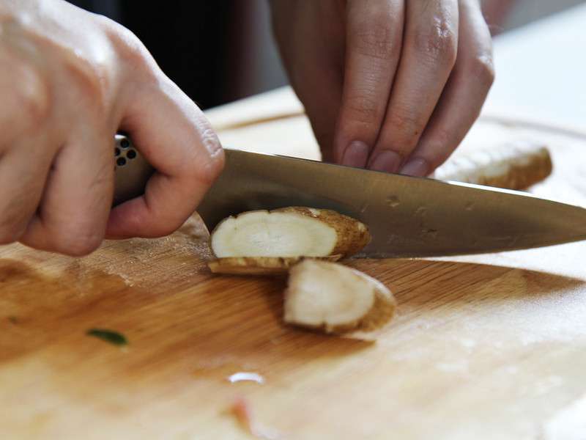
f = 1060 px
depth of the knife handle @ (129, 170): 13.6 in
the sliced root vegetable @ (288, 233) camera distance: 14.0 in
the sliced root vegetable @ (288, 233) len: 2.1 in
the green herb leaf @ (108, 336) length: 0.5 in
